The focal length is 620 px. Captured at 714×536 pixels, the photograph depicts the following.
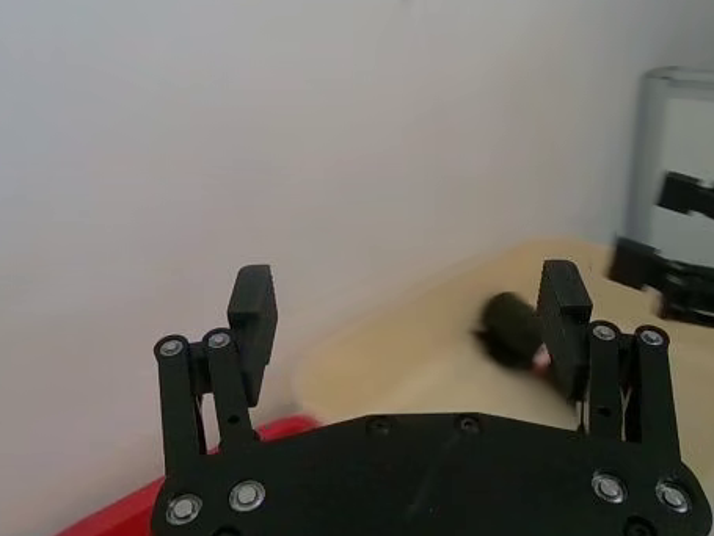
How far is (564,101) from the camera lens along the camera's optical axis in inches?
22.57

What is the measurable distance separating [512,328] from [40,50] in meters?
0.39

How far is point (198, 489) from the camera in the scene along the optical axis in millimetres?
111

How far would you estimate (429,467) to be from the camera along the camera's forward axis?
0.11m

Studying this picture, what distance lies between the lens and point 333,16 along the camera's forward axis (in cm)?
38.0

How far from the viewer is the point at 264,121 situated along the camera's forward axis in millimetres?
379

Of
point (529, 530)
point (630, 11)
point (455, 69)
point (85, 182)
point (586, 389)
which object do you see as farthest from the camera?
point (630, 11)

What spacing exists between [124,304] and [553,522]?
323 mm

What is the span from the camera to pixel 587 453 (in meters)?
0.11

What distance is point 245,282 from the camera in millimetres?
171

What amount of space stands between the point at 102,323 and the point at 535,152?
40.2 centimetres

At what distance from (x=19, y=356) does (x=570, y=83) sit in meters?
0.50

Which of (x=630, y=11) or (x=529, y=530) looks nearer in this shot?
(x=529, y=530)

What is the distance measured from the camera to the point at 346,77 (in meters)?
0.40

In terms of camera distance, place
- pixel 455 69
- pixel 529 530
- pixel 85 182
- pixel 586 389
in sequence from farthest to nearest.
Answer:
pixel 455 69
pixel 85 182
pixel 586 389
pixel 529 530

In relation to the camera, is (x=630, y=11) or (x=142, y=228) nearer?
(x=142, y=228)

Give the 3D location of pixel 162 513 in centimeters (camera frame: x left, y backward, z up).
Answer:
(3.2, -10.8, -4.1)

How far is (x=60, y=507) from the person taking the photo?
39.4 centimetres

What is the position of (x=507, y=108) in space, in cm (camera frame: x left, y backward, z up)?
(-13.1, -52.2, 13.8)

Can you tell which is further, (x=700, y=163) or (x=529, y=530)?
(x=700, y=163)

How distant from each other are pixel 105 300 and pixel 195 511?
28.6 centimetres

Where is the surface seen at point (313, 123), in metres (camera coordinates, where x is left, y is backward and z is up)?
(0.029, -0.401, 0.095)

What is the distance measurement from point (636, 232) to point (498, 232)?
0.897 feet
